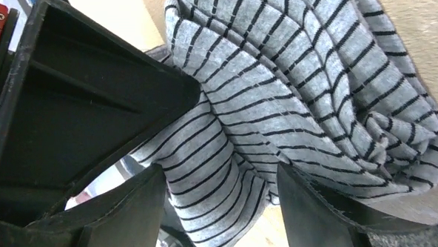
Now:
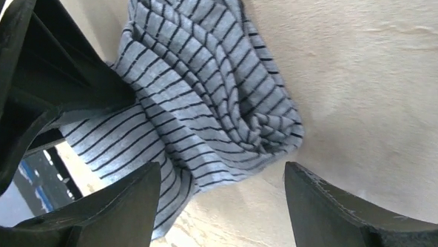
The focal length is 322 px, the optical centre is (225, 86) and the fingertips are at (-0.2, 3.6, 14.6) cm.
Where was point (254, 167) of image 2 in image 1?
[373, 197]
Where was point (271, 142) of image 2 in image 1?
[396, 160]
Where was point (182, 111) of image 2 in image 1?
[265, 104]
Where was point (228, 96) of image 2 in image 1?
[334, 87]
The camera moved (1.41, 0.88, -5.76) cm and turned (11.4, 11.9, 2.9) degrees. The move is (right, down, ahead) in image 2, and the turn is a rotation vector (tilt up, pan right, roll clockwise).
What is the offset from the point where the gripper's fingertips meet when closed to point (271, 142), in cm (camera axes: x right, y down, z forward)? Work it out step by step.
In image 1: (396, 160)
Lens distortion: small
Corrected for the turn = (396, 160) rotated by (-11.4, -11.9, -2.9) degrees = (330, 215)
Parallax in y = 215 − 142 = 73 px
Pixels from centre = 215 − 86 = 129 px
Depth = (focal length × move down − pixels from centre × move ahead) / parallax = (322 × 0.88 − 129 × (-5.76)) / 73 = (283.36 − (-743.04)) / 73 = 1026.4 / 73 = 14.1 cm
Right of the camera = (x − centre x) × depth / focal length = (271 − 225) × 14.1 / 322 = 2.0 cm
Down from the camera = (y − centre y) × depth / focal length = (142 − 86) × 14.1 / 322 = 2.5 cm
Offset = (right, down, depth) − fingertips = (2.0, 2.5, 14.1) − (-0.2, 3.6, 14.6) = (2.2, -1.1, -0.5) cm
Would the fingertips close on that exact spot? maybe
